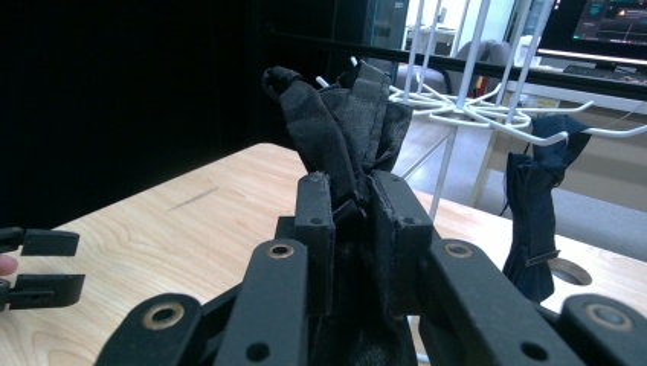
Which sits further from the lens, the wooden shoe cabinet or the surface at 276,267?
There isn't a wooden shoe cabinet in this view.
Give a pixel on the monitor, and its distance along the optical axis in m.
603,23, 1.36 metres
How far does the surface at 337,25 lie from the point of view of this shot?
Maybe 1.27 metres.
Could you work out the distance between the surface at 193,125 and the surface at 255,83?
~0.33 metres
